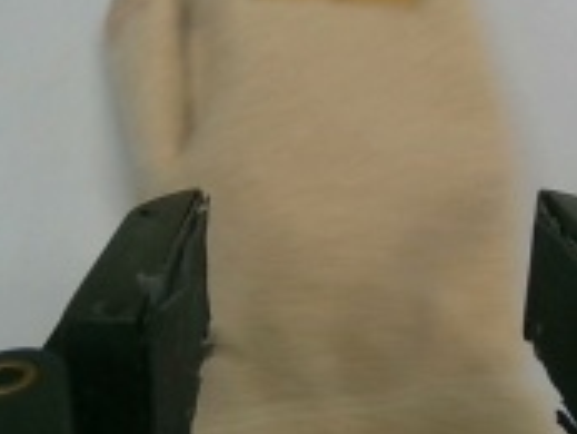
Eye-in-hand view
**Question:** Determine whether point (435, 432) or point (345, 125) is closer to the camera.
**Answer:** Point (435, 432).

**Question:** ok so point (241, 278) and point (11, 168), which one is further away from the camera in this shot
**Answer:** Point (11, 168).

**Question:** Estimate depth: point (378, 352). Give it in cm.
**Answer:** Approximately 14.1 cm.

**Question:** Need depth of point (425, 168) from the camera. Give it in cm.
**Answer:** Approximately 16.7 cm.

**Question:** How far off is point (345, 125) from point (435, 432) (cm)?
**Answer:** Approximately 7.5 cm.

